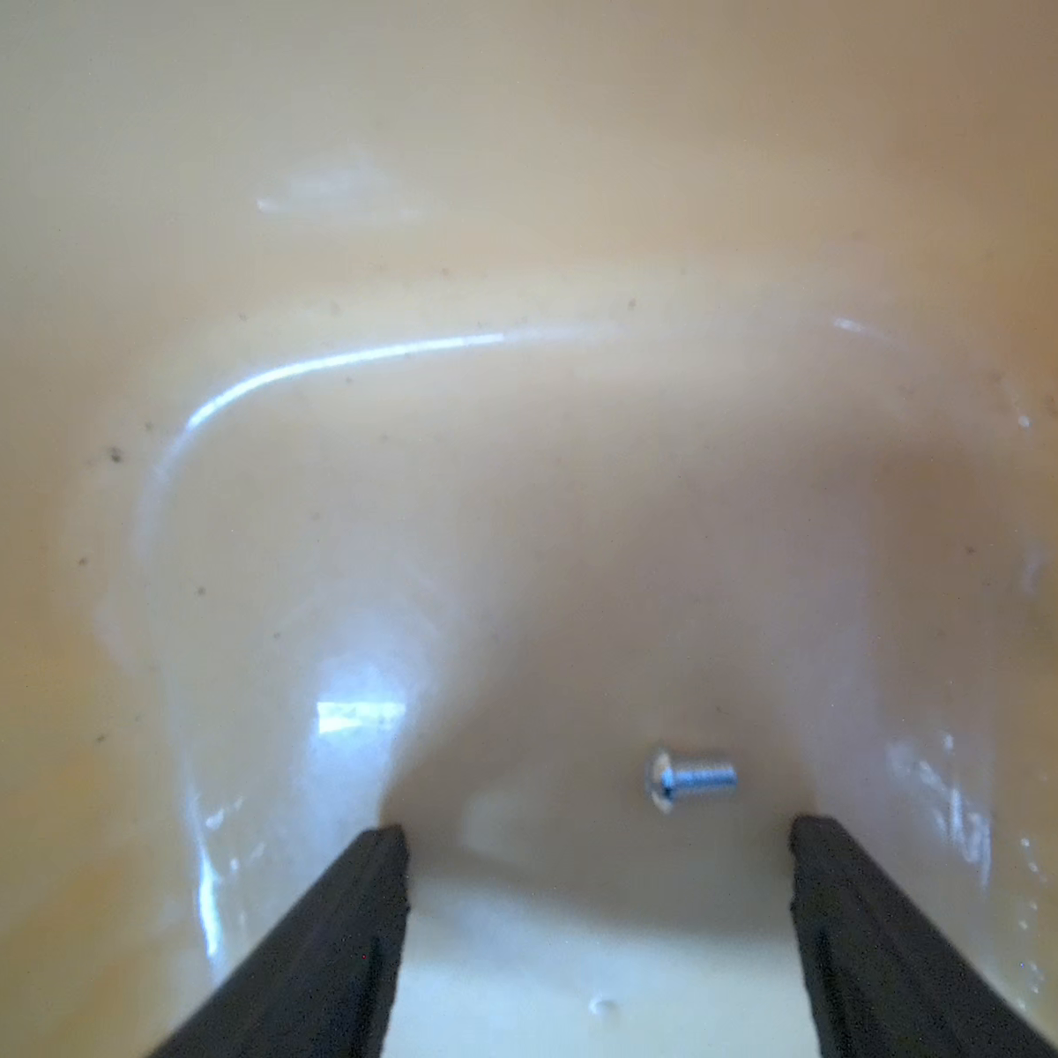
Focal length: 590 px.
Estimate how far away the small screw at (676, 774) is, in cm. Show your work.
Physical size ≈ 1.4 cm
Edge pixels: (646, 785), (724, 759)
Apparent size = √((724 - 646)² + (785 - 759)²) = 82 px
Distance from the camera = focal length · physical size / apparent size = 590 · 1.4 / 82 = 10.1 cm
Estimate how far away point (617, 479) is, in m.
0.092
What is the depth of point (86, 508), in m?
0.092
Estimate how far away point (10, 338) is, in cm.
8.8
